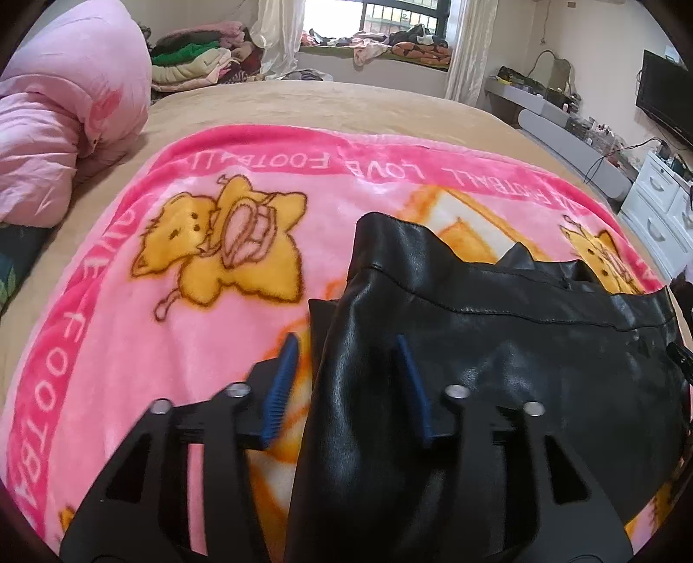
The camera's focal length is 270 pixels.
Prompt: Looking at this photo, what's the depth of pixel <190, 153>?
Response: 36.8 cm.

Prompt: Looking at this photo, what's the depth of pixel <472, 217>?
Response: 31.2 cm.

Prompt: Looking at this photo, what's the depth of pixel <273, 209>?
Response: 28.2 cm.

Prompt: Looking at this photo, what's the depth of pixel <152, 88>?
Response: 104.2 cm.

Prompt: Looking at this photo, what's the depth of pixel <500, 192>?
Response: 37.7 cm.

Prompt: Looking at this photo, what's the depth of pixel <337, 93>?
Response: 89.3 cm.

Prompt: I'd like the distance from the camera to pixel <261, 229>.
Response: 25.3 cm.

Prompt: Using depth, how far is pixel <337, 93> from pixel <500, 192>?
Response: 84.3 cm.

